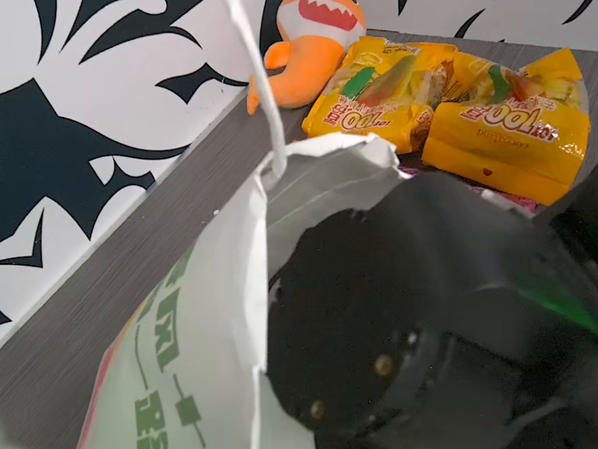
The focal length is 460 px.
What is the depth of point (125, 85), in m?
0.578
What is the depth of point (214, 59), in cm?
67.9
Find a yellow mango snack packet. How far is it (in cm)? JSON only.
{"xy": [510, 129], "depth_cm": 41.6}
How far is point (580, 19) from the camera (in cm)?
60.7
